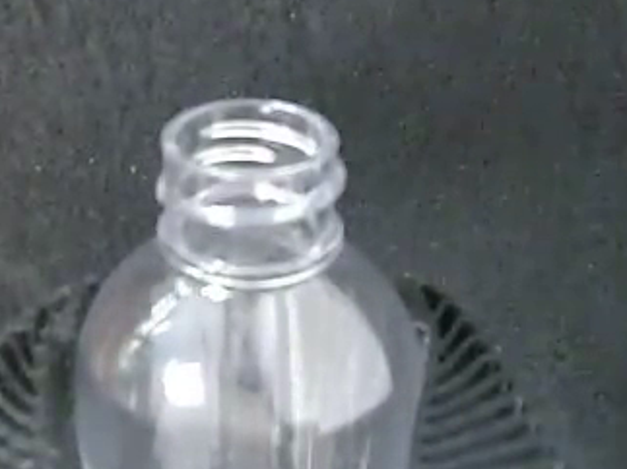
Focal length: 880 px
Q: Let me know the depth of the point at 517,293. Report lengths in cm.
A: roughly 18.1 cm
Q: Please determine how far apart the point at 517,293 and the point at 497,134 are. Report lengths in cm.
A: roughly 3.2 cm
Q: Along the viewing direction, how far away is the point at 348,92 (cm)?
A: roughly 17.7 cm
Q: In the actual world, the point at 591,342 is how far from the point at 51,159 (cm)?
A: roughly 11.5 cm
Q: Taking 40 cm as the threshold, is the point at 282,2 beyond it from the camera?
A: nope
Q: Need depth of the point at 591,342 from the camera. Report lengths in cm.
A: roughly 18.3 cm
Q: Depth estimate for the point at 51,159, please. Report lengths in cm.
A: roughly 17.8 cm
